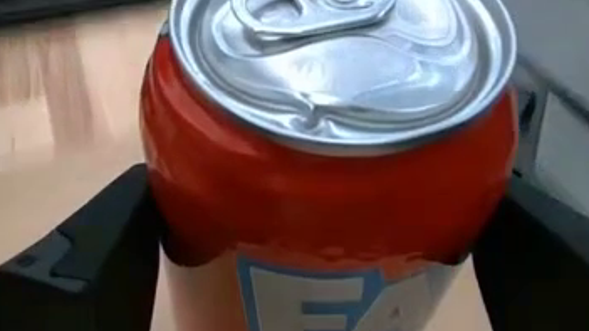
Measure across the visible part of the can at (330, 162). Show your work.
Actual span ≈ 6.1 cm
Opposite edges: (148, 162), (510, 162)
Apparent span = 510 − 148 = 362 px
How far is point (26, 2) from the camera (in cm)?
53.3
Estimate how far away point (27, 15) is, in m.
0.521
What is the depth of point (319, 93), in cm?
8.3
